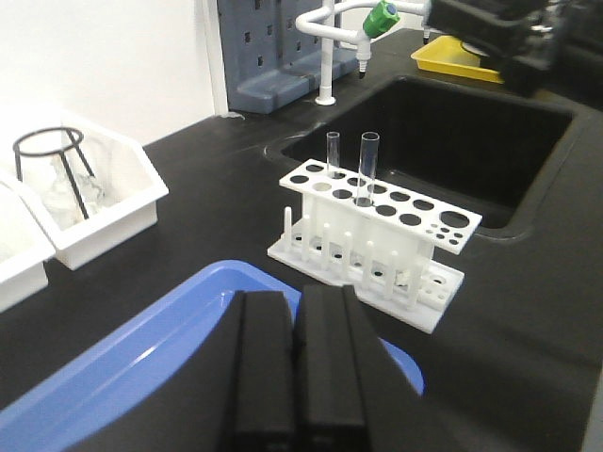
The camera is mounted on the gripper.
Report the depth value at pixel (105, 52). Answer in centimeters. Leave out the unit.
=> 73.7
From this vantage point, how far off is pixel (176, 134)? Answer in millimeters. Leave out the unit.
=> 891
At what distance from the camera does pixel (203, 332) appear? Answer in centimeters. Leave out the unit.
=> 48.8
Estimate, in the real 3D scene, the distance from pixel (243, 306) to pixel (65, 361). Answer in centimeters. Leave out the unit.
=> 42.7
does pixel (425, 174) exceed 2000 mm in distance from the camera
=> no
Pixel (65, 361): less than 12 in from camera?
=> no
